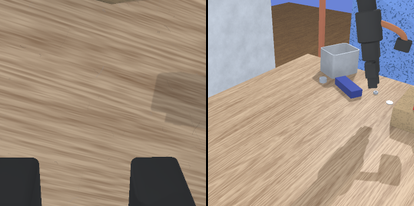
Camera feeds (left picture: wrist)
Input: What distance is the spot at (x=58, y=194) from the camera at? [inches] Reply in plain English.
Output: From where the picture was taken, the spot at (x=58, y=194) is about 7.9 inches away.
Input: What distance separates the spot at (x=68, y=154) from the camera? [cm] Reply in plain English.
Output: The spot at (x=68, y=154) sits 19.6 centimeters from the camera.
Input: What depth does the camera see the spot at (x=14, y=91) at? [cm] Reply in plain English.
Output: The camera sees the spot at (x=14, y=91) at a depth of 18.1 centimeters.
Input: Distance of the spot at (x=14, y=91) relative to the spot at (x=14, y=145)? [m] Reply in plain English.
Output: The spot at (x=14, y=145) and the spot at (x=14, y=91) are 0.030 meters apart.
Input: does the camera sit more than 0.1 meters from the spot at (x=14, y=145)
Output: Yes.
